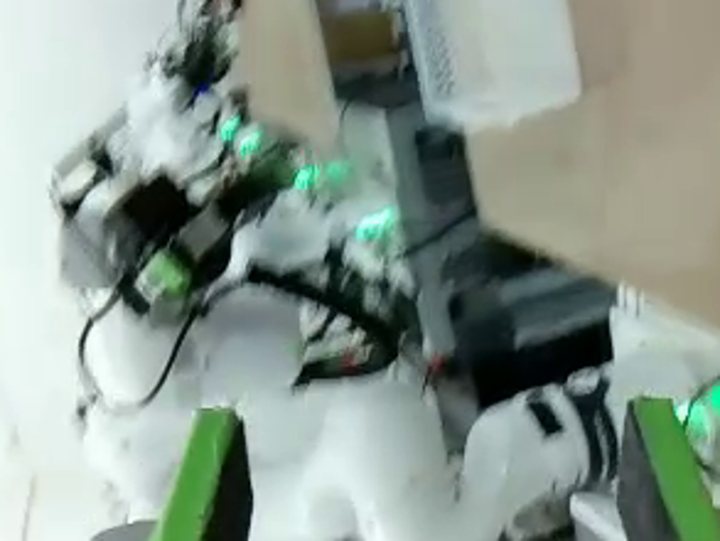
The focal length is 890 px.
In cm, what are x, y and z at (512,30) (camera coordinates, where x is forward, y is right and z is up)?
(71.4, 12.6, 19.8)

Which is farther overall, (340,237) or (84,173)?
(340,237)

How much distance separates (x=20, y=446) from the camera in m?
4.641

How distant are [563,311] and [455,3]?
1.391 metres

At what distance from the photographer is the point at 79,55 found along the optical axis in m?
4.264

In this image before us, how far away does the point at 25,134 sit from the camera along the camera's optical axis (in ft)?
14.035

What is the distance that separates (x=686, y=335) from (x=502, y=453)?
0.236 metres

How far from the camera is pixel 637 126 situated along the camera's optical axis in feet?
2.226

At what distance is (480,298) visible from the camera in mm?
2181

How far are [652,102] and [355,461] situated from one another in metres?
0.450

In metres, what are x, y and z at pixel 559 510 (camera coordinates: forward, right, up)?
(3.263, 0.748, -0.921)

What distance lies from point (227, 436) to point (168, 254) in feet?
1.451

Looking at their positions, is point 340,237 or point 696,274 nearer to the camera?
point 696,274

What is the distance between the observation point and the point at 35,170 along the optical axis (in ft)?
14.227

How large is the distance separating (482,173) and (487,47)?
16.8cm

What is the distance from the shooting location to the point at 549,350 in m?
2.493

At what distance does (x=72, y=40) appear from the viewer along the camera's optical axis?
13.899ft

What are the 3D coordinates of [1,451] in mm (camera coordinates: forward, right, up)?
(4611, -1984, -1018)

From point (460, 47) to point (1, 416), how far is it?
4.340 metres

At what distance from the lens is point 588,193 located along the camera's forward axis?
78.9 cm
